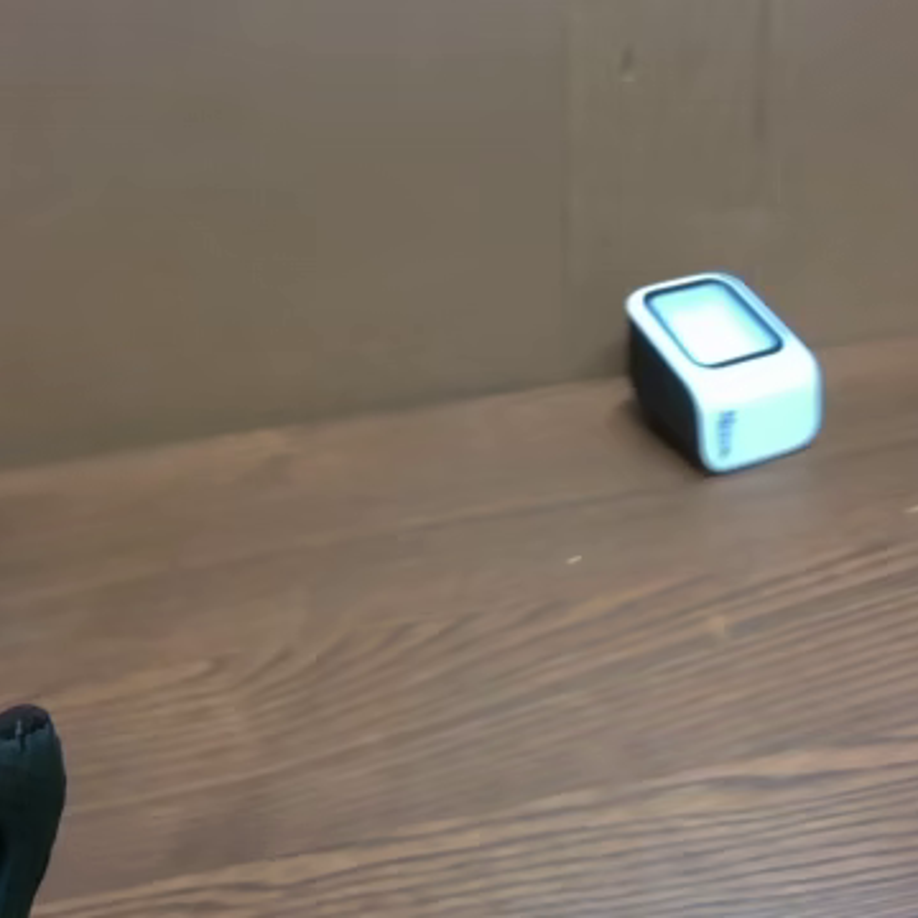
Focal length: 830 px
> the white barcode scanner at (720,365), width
11.4 centimeters.
